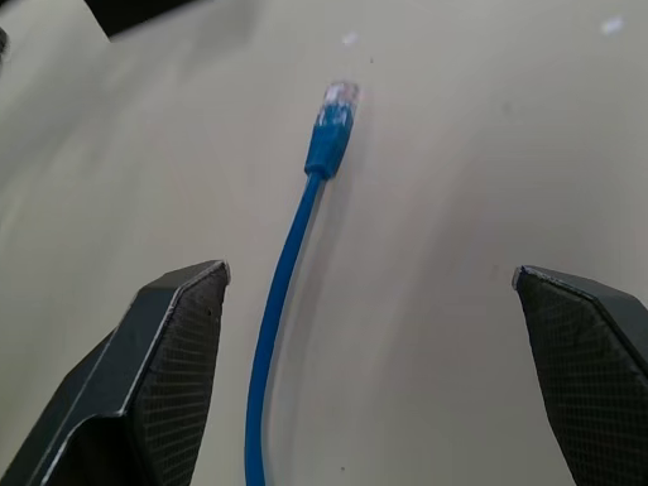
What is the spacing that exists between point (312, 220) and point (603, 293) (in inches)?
4.17

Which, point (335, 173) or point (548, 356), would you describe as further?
point (335, 173)

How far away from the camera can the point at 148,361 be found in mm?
64

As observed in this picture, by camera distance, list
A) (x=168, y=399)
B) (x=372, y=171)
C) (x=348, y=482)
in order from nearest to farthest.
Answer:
(x=168, y=399) → (x=348, y=482) → (x=372, y=171)

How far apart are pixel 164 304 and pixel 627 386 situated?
0.066m

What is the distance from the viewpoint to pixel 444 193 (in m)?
0.156

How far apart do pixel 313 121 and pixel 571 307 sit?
0.430 feet

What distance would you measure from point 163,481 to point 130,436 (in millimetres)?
11

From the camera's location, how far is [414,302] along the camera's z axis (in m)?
0.142

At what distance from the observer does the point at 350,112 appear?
0.183 metres

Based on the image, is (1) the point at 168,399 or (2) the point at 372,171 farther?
(2) the point at 372,171

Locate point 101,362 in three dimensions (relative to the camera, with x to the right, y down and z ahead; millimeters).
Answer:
(-29, 16, 64)

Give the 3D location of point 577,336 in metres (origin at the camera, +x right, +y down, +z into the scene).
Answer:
(0.041, 0.015, 0.079)

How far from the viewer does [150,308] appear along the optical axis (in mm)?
74

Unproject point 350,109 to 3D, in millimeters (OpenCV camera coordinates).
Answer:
(10, -49, 184)

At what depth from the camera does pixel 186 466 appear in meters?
0.072

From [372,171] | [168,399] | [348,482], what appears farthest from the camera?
[372,171]

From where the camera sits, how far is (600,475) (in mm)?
71

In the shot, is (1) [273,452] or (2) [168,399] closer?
(2) [168,399]

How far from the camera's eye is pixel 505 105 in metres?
0.160

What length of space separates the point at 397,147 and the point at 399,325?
6.4 cm

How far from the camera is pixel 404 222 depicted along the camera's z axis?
0.157 metres
